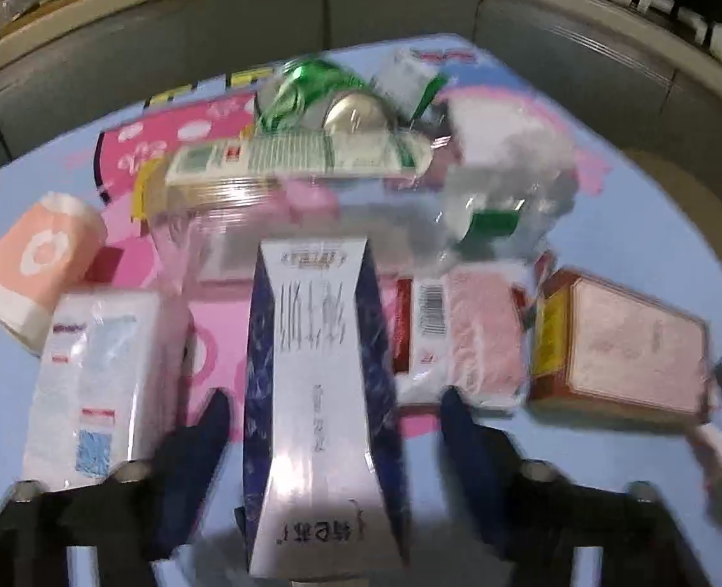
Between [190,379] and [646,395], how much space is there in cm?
20.9

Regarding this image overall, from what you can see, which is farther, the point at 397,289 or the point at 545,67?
the point at 545,67

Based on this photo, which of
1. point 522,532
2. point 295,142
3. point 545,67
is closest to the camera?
point 522,532

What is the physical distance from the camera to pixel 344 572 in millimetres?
89

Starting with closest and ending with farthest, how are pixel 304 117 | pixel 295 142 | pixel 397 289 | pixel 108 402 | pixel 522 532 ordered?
1. pixel 522 532
2. pixel 108 402
3. pixel 295 142
4. pixel 397 289
5. pixel 304 117

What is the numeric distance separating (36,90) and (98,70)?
0.117 metres

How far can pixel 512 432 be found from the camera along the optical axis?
0.163m

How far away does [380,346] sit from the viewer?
0.132m

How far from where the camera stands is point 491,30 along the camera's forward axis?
0.585 m

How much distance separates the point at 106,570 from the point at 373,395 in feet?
0.297

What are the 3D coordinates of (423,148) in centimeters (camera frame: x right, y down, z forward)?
(2.9, -6.6, 17.0)

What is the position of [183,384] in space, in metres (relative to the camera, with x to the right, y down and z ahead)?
(-0.081, 0.042, 0.164)

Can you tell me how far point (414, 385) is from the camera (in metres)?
0.155

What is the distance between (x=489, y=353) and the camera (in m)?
0.162

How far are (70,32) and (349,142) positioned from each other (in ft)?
1.973

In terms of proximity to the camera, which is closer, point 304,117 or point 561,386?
point 561,386

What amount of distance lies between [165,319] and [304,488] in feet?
0.310

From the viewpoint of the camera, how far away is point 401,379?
6.18 inches

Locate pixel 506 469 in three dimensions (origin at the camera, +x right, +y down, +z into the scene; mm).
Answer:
(34, 40, 80)

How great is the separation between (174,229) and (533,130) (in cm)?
23.6

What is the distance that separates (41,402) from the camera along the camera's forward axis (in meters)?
0.118

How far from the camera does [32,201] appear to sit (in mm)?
239

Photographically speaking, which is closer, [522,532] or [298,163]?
[522,532]
